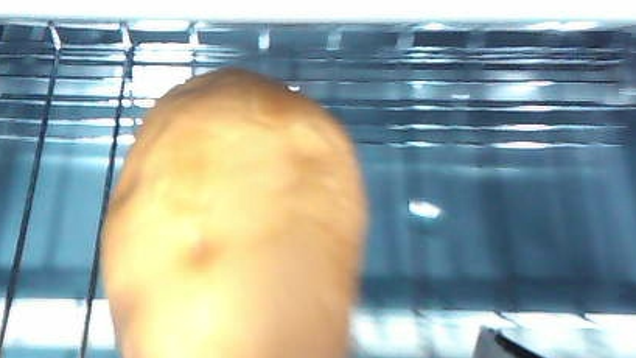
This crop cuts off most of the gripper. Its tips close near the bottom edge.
(1) Is the orange-brown potato less than 2 in away from the gripper tips or not?
a. Yes
b. No
Solution: a
